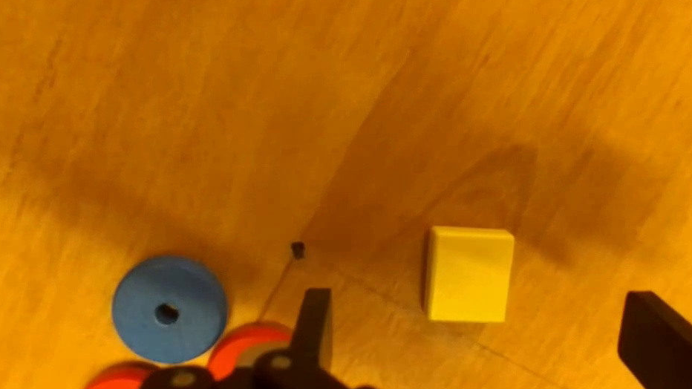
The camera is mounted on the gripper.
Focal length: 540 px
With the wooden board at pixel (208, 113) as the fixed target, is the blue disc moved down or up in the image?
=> up
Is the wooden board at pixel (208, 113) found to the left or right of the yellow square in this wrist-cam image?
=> left
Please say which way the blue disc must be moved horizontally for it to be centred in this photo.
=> right
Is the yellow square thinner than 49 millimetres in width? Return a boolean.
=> true
